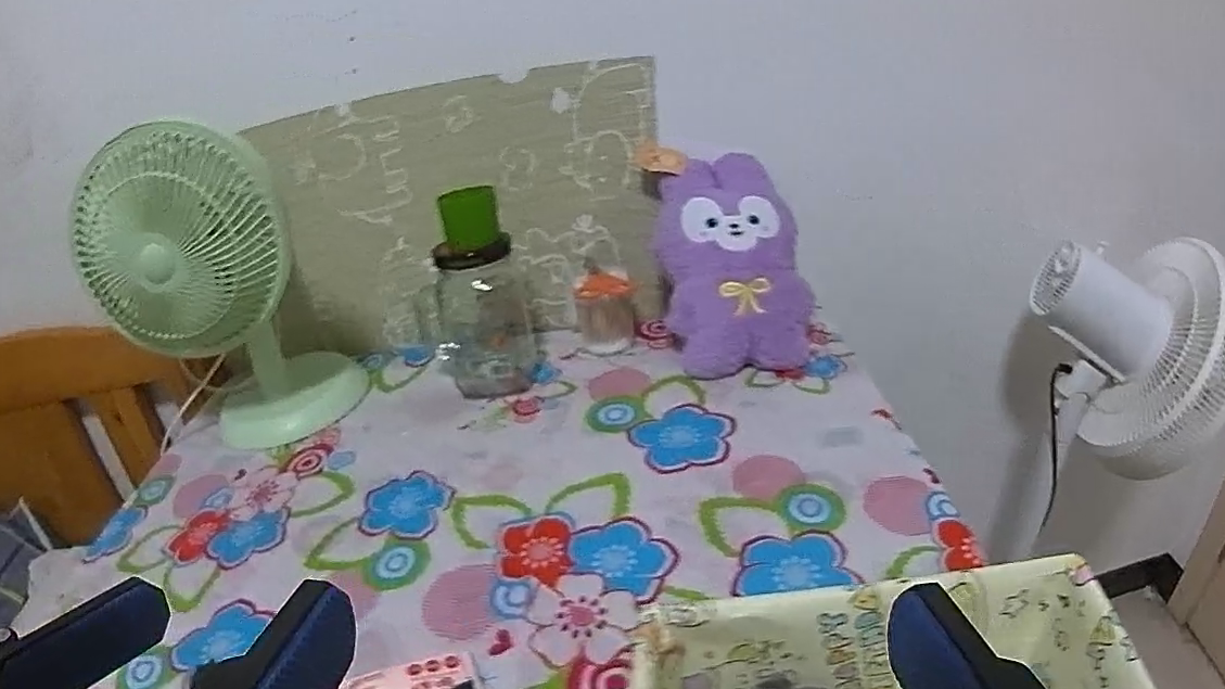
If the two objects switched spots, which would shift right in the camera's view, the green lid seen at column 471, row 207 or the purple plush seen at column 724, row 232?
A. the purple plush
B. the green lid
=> B
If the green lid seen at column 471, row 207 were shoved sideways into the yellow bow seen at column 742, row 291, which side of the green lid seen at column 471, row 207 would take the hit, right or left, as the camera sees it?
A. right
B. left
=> A
